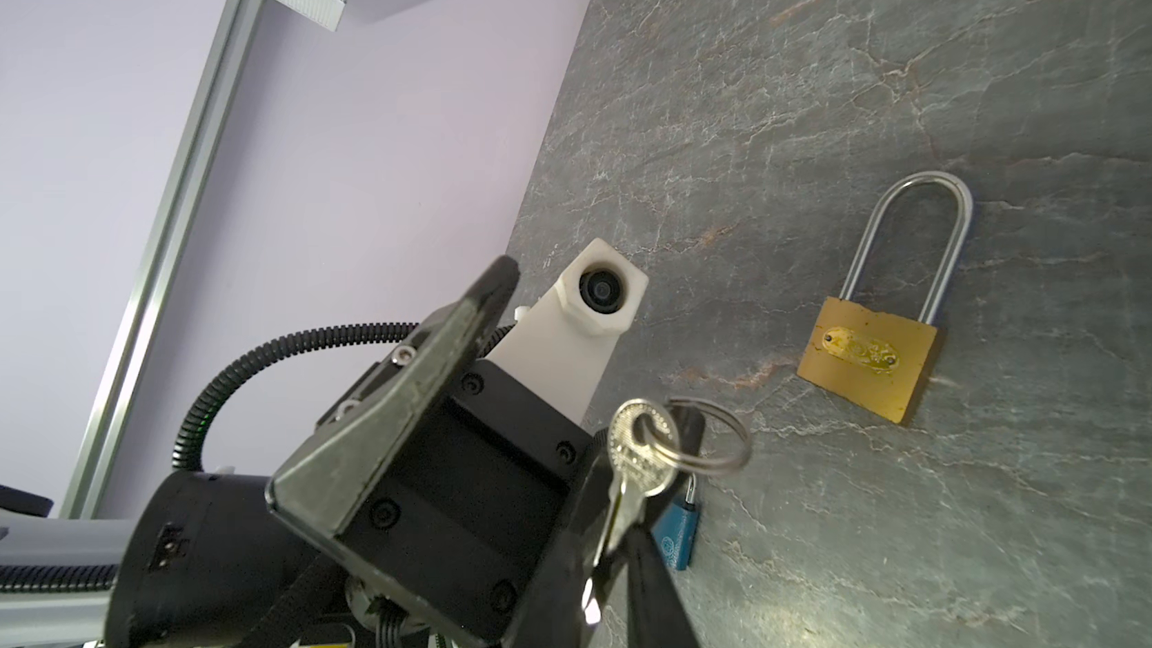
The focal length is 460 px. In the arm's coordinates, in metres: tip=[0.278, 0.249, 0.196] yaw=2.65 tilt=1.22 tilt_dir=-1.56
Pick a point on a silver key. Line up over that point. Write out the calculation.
Silver key: pixel (639, 459)
Where the gripper would land: (956, 556)
Error right in the image ≈ 0.011 m, ignoring height (the point only appears left of the landing spot because of the viewpoint)
Error up in the image ≈ 0.017 m
Image right, in the arm's axes = (cos(yaw), sin(yaw)) = (cos(2.65), sin(2.65)) = (-0.882, 0.472)
Image up, in the arm's axes = (-sin(yaw), cos(yaw)) = (-0.472, -0.882)
Move = error right * image right + error up * image up = 0.011 * (-0.882, 0.472) + 0.017 * (-0.472, -0.882) = (-0.018, -0.010) m
Goal = tip + move = (0.278, 0.249) + (-0.018, -0.010) = (0.260, 0.239) m
Distance to move = sqrt((-0.018)^2 + (-0.010)^2) = 0.021 m
Lined up already (within 0.02 m)? 0.021 >= 0.02, so no
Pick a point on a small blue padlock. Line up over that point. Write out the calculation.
Small blue padlock: pixel (678, 533)
Where the gripper would land: (956, 556)
Error right in the image ≈ -0.145 m
Error up in the image ≈ 0.015 m
Image right, in the arm's axes = (cos(yaw), sin(yaw)) = (cos(2.65), sin(2.65)) = (-0.882, 0.472)
Image up, in the arm's axes = (-sin(yaw), cos(yaw)) = (-0.472, -0.882)
Move = error right * image right + error up * image up = -0.145 * (-0.882, 0.472) + 0.015 * (-0.472, -0.882) = (0.121, -0.082) m
Goal = tip + move = (0.278, 0.249) + (0.121, -0.082) = (0.399, 0.167) m
Distance to move = sqrt(0.121^2 + (-0.082)^2) = 0.146 m
Lined up already (within 0.02 m)? 0.146 >= 0.02, so no
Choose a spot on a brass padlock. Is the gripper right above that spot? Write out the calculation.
Brass padlock: pixel (868, 361)
Where the gripper would land: (956, 556)
Error right in the image ≈ -0.006 m
Error up in the image ≈ 0.079 m
Image right, in the arm's axes = (cos(yaw), sin(yaw)) = (cos(2.65), sin(2.65)) = (-0.882, 0.472)
Image up, in the arm's axes = (-sin(yaw), cos(yaw)) = (-0.472, -0.882)
Move = error right * image right + error up * image up = -0.006 * (-0.882, 0.472) + 0.079 * (-0.472, -0.882) = (-0.032, -0.073) m
Goal = tip + move = (0.278, 0.249) + (-0.032, -0.073) = (0.246, 0.176) m
Distance to move = sqrt((-0.032)^2 + (-0.073)^2) = 0.080 m
Lined up (within 0.02 m)? 0.080 >= 0.02, so no
